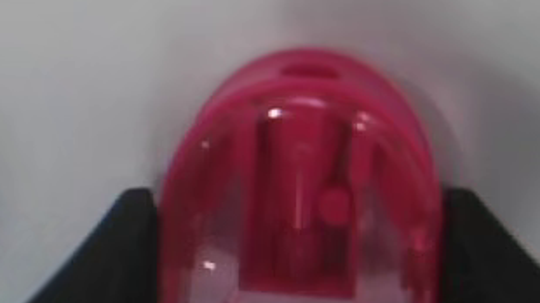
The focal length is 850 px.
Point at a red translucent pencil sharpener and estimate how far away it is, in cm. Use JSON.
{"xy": [302, 211], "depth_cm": 10.6}
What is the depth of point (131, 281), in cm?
9.2
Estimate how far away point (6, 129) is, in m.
0.127
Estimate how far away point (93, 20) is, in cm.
12.2
